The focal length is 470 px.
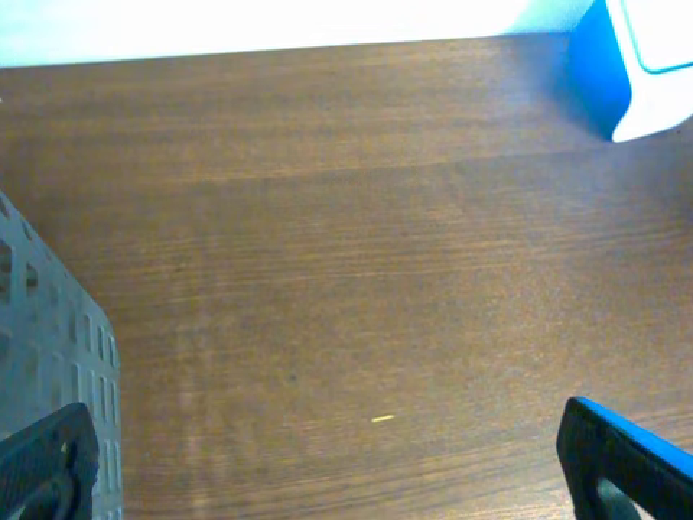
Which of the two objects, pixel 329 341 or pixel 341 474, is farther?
pixel 329 341

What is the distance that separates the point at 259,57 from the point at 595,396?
16.88 inches

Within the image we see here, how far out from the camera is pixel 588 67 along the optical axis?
0.462 m

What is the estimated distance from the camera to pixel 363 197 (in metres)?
0.416

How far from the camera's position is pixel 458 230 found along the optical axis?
0.409 m

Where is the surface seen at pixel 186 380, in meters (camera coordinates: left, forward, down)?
(0.119, 0.346, 0.090)

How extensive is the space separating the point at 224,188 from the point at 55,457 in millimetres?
348

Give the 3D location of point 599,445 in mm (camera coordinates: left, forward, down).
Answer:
(-44, 82, 32)

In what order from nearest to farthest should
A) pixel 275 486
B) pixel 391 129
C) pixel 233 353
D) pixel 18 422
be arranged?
pixel 18 422 < pixel 275 486 < pixel 233 353 < pixel 391 129

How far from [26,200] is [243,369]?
24.3cm

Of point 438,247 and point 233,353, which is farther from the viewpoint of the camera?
point 438,247

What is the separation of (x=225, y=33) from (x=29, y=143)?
209 mm

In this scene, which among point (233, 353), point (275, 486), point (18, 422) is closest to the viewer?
point (18, 422)

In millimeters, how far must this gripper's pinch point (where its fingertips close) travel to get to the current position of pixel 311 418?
262

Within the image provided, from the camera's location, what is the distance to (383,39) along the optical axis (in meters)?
0.485

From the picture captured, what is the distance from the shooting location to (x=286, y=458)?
1.085 feet

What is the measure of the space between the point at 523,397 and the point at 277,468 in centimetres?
19.0

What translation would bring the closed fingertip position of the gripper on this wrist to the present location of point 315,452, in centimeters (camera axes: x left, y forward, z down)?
(1.8, 23.9, 10.4)

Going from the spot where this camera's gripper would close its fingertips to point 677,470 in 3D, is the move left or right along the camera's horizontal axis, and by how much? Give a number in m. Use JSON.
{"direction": "right", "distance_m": 0.051}

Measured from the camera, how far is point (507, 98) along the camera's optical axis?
46.8cm

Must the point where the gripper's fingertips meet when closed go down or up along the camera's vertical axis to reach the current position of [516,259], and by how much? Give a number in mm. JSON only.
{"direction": "up", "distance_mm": 35}

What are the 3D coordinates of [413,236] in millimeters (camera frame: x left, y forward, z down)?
(-57, 405, -20)

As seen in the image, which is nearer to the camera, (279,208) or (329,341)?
(329,341)

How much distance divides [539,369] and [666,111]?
0.270m

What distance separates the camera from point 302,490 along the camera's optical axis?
32.3cm

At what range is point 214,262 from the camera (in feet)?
1.258

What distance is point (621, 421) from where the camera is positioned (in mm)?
82
